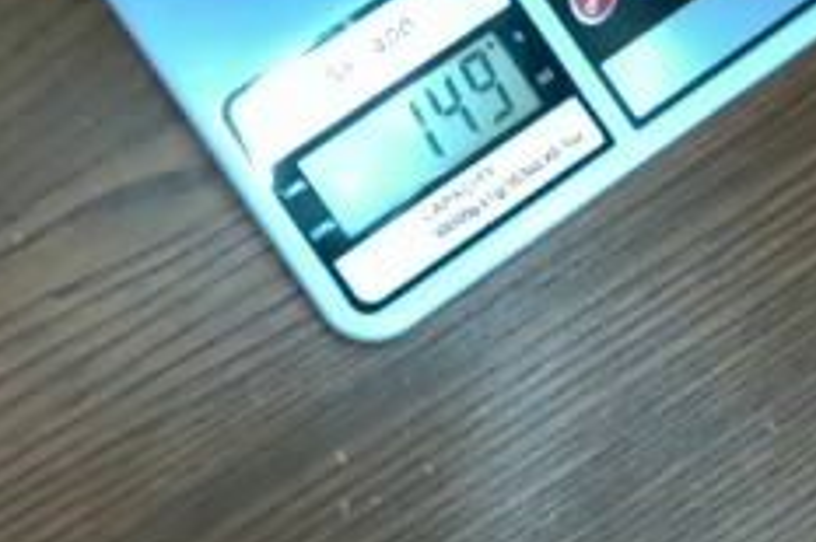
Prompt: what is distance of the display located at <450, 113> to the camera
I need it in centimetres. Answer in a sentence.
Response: Along the camera's viewing axis, the display located at <450, 113> is 24.8 centimetres out.

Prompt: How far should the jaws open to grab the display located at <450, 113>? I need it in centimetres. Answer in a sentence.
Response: The display located at <450, 113> is approximately 2.0 centimetres in width.

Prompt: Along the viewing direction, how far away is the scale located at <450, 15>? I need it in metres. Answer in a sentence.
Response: Relative to the camera, the scale located at <450, 15> sits at a depth of 0.249 metres.

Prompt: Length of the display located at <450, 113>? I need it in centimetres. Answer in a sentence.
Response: The object referred to as the display located at <450, 113> is roughly 5.1 centimetres long.

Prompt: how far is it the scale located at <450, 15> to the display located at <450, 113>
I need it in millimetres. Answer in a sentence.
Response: Taking depth into account, the scale located at <450, 15> and the display located at <450, 113> are 21 millimetres apart.

